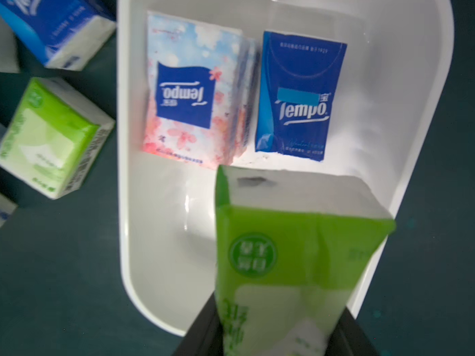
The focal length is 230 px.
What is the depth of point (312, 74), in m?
0.137
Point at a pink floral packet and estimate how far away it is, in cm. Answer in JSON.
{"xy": [194, 89], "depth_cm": 13.0}
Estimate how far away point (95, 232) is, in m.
0.231
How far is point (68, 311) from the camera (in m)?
0.260
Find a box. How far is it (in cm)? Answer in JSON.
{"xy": [443, 75], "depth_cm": 11.5}
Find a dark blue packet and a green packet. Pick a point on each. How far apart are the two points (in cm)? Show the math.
Dark blue packet: at (299, 97), depth ≈ 14.0 cm
Green packet: at (289, 251), depth ≈ 5.3 cm
Difference in the image plane ≈ 6.1 cm
Depth difference = 14.0 − 5.3 = 8.7 cm
Distance = √(difference in the image plane² + depth difference²) = √(6.1² + 8.7²) = 10.6 cm
